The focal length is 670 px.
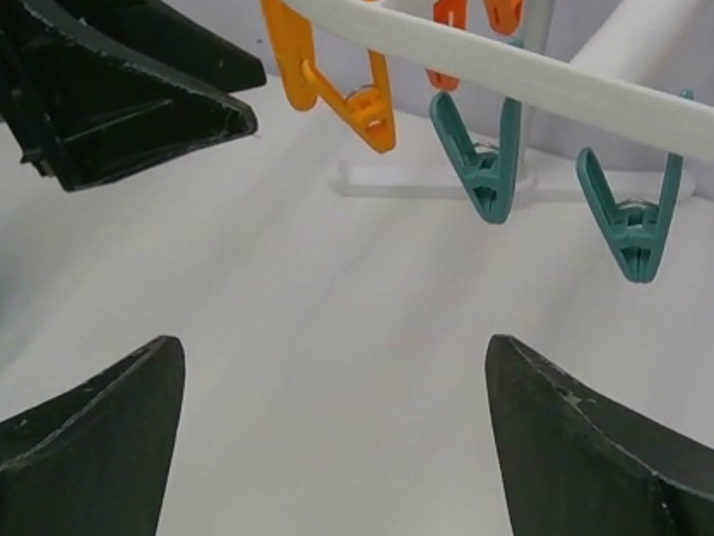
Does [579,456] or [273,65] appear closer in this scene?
[579,456]

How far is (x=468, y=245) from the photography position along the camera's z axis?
667mm

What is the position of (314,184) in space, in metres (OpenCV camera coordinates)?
(-0.047, -0.091, 0.732)

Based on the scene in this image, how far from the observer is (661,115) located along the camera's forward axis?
0.19m

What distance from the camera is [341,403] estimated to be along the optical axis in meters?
0.56

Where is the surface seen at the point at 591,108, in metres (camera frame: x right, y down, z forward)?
(0.072, -0.049, 0.205)

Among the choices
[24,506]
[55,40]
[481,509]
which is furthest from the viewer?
[481,509]

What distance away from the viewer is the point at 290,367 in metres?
0.59

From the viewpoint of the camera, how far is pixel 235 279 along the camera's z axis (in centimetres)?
65.1

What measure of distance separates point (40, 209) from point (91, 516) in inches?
27.99

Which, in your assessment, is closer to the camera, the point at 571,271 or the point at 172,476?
the point at 172,476

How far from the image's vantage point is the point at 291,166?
2.467 feet

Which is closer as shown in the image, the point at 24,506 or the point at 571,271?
the point at 24,506

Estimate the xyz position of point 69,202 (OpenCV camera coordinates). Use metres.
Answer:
(-0.316, -0.071, 0.730)

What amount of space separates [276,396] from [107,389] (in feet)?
1.54

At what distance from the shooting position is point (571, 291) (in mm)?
627

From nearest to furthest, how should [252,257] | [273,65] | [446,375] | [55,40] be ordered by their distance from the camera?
[55,40]
[446,375]
[252,257]
[273,65]

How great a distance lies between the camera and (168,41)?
1.035 ft

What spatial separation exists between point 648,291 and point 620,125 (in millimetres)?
466

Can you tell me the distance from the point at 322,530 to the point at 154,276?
301 mm

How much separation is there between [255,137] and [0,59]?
1.776 feet

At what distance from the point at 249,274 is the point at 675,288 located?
1.323 feet

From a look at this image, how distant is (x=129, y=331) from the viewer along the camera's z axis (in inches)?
24.30
